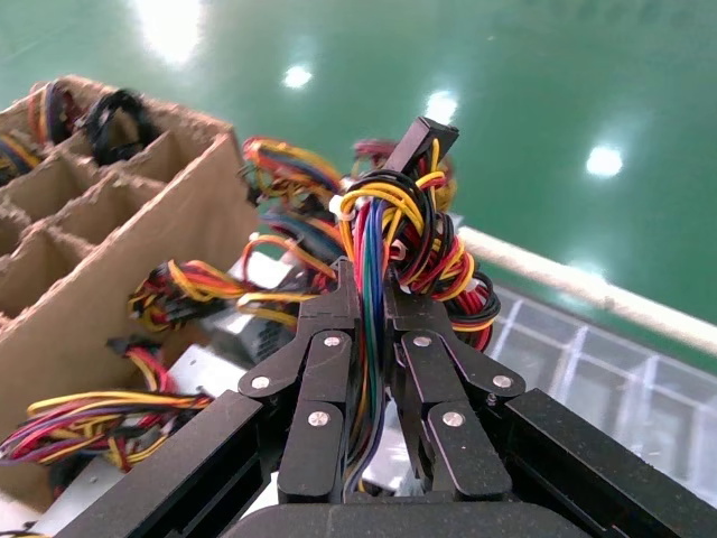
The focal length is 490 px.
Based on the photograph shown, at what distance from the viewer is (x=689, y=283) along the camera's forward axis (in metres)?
0.530

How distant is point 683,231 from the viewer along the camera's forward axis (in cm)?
57.5

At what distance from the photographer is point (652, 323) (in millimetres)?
512

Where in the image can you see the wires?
(400, 220)

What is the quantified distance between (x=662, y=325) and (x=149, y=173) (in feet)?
1.880

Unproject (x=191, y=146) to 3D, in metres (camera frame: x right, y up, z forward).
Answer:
(-0.196, 0.143, 0.561)

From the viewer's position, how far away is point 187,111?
1.801 ft

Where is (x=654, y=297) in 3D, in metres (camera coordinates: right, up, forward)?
(0.310, -0.030, 0.525)

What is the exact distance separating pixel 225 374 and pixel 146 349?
69 mm

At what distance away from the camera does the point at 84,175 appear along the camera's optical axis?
524 millimetres

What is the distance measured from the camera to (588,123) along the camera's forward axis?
0.704 meters

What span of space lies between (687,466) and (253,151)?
1.557ft

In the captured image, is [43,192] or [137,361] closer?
[137,361]

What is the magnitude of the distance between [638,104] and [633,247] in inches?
11.18

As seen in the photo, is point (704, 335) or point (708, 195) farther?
point (708, 195)

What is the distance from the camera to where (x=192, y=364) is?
0.389m

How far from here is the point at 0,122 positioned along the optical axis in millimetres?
540

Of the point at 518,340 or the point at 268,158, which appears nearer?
the point at 268,158
